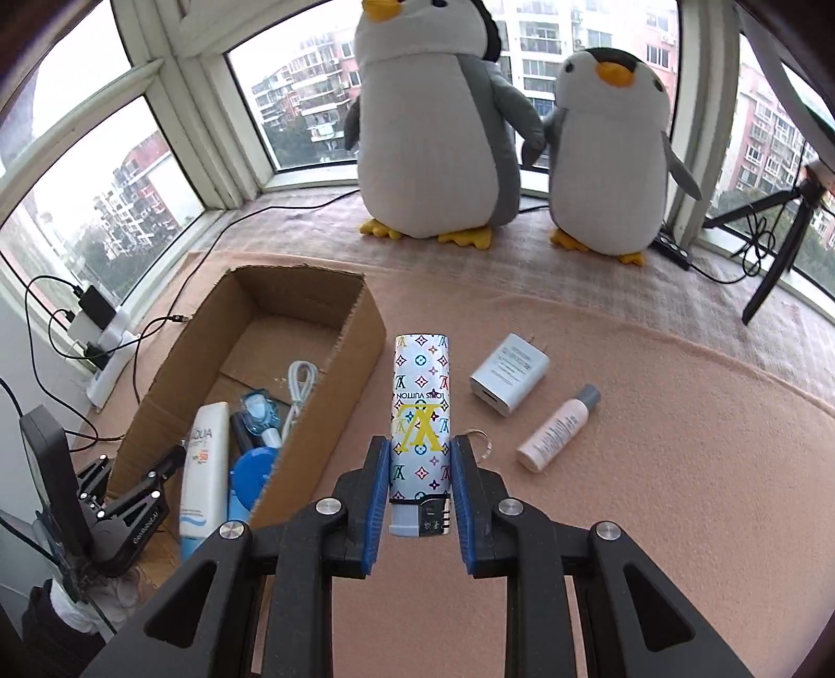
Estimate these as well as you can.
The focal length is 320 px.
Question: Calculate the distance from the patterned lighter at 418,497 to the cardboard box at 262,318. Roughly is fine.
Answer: 27 cm or so.

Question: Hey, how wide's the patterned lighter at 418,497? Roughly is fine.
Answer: Best guess: 2 cm.

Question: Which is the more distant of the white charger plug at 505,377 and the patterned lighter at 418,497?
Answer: It would be the white charger plug.

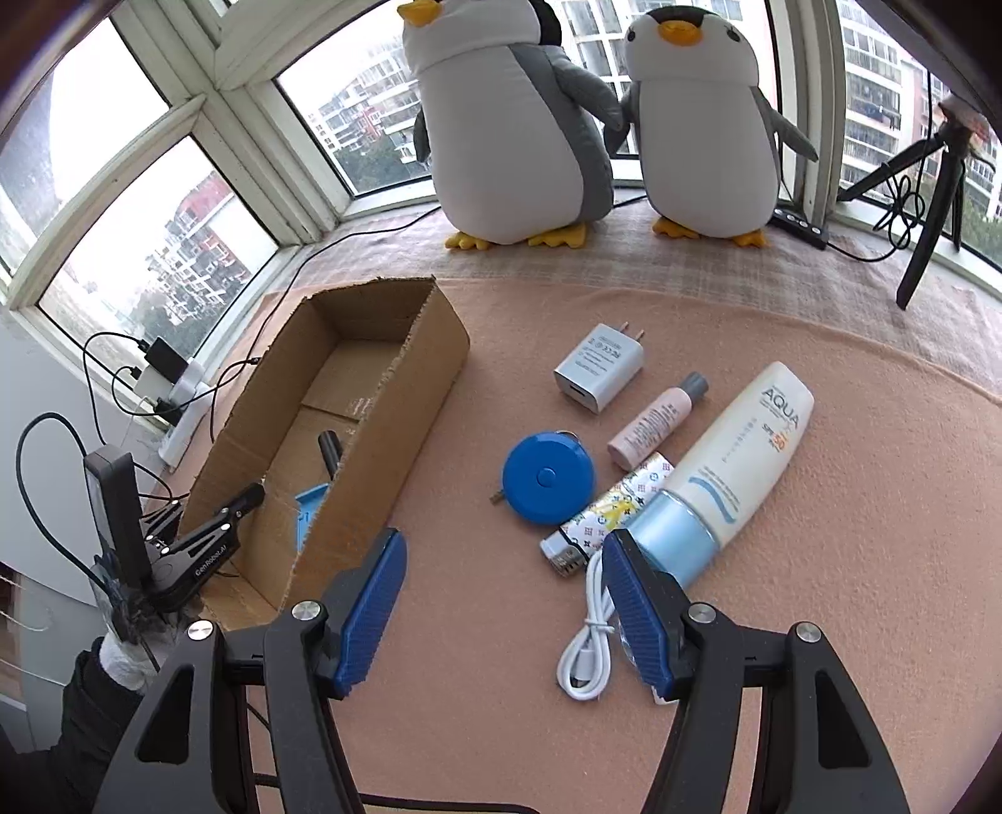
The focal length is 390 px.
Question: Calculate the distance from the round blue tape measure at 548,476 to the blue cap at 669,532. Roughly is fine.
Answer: 7 cm or so.

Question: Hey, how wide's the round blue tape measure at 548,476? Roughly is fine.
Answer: Best guess: 5 cm.

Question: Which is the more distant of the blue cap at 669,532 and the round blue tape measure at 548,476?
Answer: It would be the round blue tape measure.

